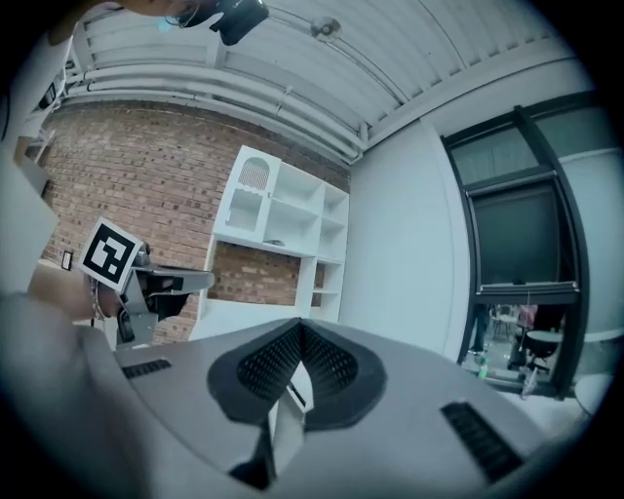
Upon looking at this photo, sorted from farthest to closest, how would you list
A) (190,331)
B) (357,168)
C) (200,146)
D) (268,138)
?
1. (357,168)
2. (268,138)
3. (200,146)
4. (190,331)

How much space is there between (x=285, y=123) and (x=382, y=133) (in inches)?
40.41

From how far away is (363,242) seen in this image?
4.645 feet

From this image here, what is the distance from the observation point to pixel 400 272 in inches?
40.25

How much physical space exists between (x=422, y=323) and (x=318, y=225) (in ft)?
3.37

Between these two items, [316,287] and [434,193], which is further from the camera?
[316,287]

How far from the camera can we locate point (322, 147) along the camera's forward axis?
1493 millimetres

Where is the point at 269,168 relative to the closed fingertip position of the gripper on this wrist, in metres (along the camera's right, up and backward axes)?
(-0.244, 0.600, -0.801)

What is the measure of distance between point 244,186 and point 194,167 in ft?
1.92

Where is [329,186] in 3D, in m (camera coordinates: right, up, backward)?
(0.190, 0.526, -1.179)

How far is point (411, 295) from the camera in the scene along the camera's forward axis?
90.0 cm

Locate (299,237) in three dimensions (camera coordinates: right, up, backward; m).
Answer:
(-0.059, 0.098, -1.260)

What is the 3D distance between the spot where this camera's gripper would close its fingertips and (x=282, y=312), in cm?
112.6

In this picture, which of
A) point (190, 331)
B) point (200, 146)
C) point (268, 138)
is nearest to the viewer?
point (190, 331)

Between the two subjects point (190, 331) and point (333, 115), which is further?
point (333, 115)

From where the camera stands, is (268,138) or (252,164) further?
(268,138)

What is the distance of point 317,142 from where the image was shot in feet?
4.45

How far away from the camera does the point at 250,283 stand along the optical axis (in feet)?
3.55

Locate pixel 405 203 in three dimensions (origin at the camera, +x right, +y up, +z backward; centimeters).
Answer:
(83.3, 38.5, -107.7)

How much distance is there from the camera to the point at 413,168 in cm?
102.3

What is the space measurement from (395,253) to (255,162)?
1249 mm

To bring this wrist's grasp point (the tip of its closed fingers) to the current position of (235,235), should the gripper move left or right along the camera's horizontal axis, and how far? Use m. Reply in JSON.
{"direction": "left", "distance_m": 0.394}

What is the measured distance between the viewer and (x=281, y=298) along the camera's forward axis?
119.5cm

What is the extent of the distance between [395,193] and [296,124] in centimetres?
112.0

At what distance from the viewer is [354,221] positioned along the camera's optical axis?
1.58 metres

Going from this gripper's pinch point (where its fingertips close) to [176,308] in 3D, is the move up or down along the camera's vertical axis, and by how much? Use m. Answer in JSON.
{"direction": "down", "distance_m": 0.045}

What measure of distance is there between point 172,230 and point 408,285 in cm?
175.2
